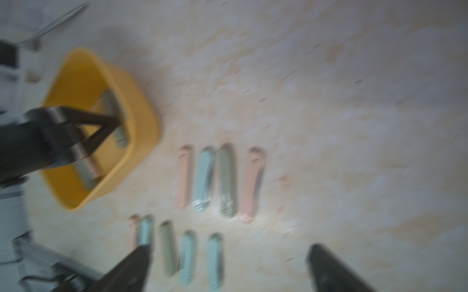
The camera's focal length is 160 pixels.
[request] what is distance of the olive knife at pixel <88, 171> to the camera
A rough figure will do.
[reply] Roughly 33 cm
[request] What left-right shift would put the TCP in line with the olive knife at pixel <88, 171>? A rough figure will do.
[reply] 29 cm left
